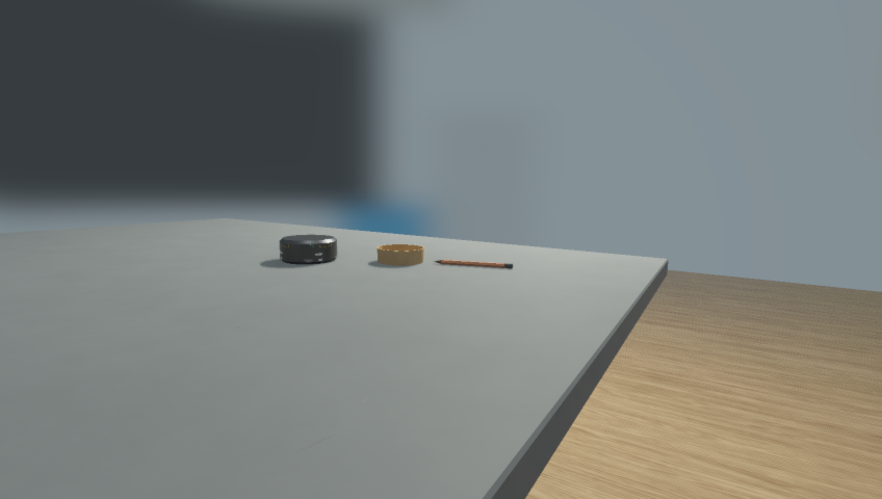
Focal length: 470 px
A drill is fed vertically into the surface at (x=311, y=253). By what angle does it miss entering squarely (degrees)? 90 degrees
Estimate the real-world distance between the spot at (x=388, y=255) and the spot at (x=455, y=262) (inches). 4 inches
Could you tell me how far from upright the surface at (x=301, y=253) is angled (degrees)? 0 degrees
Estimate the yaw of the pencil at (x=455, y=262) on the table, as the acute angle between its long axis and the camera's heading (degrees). 76 degrees
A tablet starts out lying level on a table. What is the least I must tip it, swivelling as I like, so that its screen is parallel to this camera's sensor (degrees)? 82 degrees
